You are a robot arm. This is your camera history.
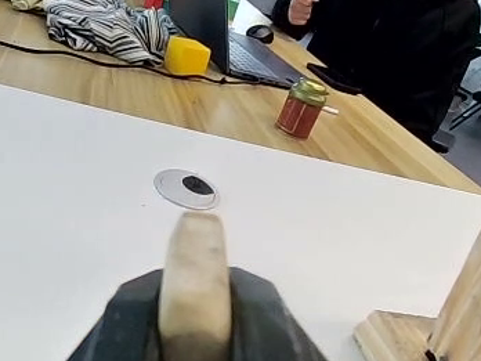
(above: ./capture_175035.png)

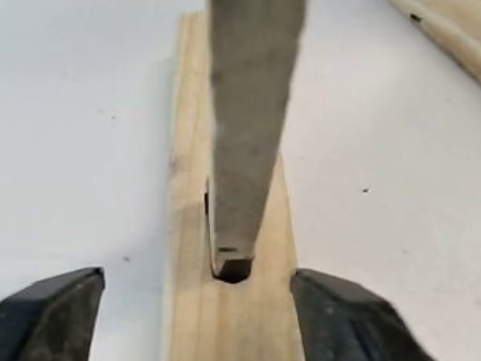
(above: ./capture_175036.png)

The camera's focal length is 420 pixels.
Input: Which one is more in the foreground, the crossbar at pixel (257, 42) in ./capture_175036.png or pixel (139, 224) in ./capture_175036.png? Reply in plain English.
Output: Depth-wise, of the crossbar at pixel (257, 42) in ./capture_175036.png and pixel (139, 224) in ./capture_175036.png, the nearer is the crossbar at pixel (257, 42) in ./capture_175036.png.
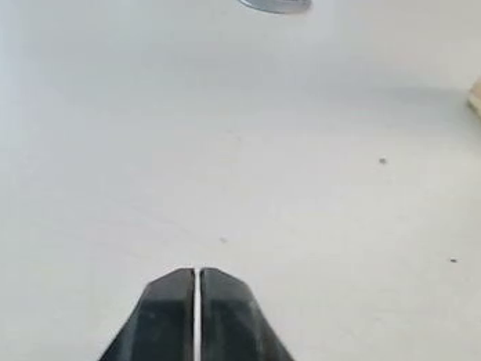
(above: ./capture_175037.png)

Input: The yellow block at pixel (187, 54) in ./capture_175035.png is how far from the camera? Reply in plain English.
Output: Looking through the camera, the yellow block at pixel (187, 54) in ./capture_175035.png is about 64.4 centimeters away.
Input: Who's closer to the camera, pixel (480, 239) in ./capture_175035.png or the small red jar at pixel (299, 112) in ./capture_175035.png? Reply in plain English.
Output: Of pixel (480, 239) in ./capture_175035.png and the small red jar at pixel (299, 112) in ./capture_175035.png, the shallower in depth is pixel (480, 239) in ./capture_175035.png.
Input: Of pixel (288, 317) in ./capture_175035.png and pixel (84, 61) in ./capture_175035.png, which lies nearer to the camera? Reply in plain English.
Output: From the camera's viewpoint, the closer of pixel (288, 317) in ./capture_175035.png and pixel (84, 61) in ./capture_175035.png is pixel (288, 317) in ./capture_175035.png.
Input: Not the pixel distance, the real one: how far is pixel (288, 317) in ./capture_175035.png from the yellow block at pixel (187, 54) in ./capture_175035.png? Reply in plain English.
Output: The Euclidean distance from pixel (288, 317) in ./capture_175035.png to the yellow block at pixel (187, 54) in ./capture_175035.png measures 61.6 centimeters.
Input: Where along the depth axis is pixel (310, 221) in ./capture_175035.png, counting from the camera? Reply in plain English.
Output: By my estimate, pixel (310, 221) in ./capture_175035.png is 39.5 centimeters from the camera.
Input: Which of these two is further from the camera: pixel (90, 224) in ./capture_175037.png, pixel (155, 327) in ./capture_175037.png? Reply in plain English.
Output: Of pixel (90, 224) in ./capture_175037.png and pixel (155, 327) in ./capture_175037.png, the one with the larger depth is pixel (90, 224) in ./capture_175037.png.
